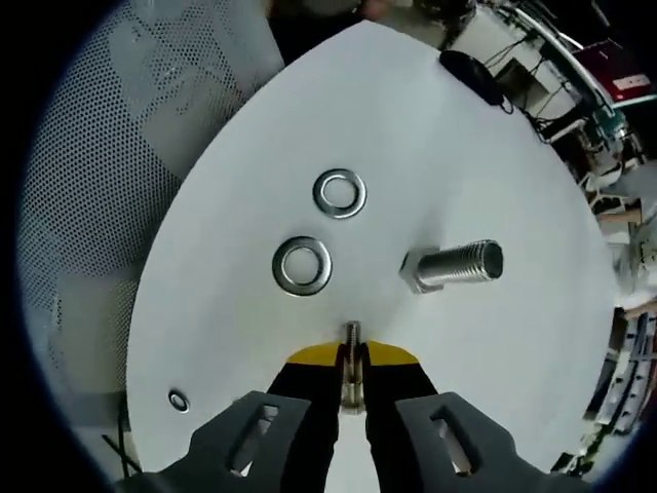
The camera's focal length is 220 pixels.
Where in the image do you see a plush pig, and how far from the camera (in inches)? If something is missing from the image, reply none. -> none
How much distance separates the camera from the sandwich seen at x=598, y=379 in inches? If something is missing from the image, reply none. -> none
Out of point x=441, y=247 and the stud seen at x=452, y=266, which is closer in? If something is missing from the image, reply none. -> stud seen at x=452, y=266
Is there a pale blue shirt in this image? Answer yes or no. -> No.
